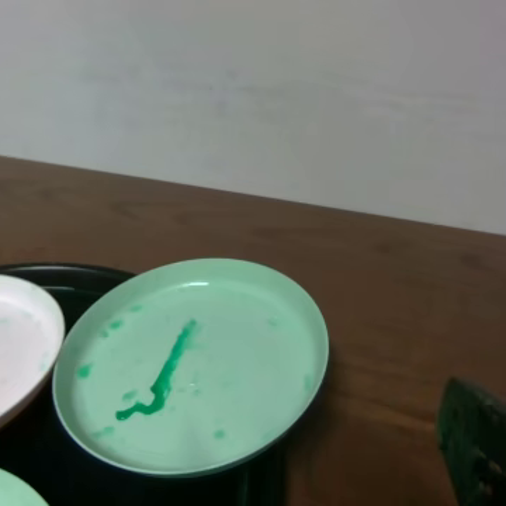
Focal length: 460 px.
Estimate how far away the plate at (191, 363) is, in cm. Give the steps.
Actual size ≈ 18.1 cm
Edge pixels: (67, 429), (315, 305)
Apparent size = sqrt((315 - 67)^2 + (429 - 305)^2) = 277 px
Depth = focal length * actual size / apparent size = 460 * 18.1 / 277 = 30.1 cm
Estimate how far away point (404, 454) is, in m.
0.282
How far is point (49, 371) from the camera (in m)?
0.314
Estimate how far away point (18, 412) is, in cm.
29.5
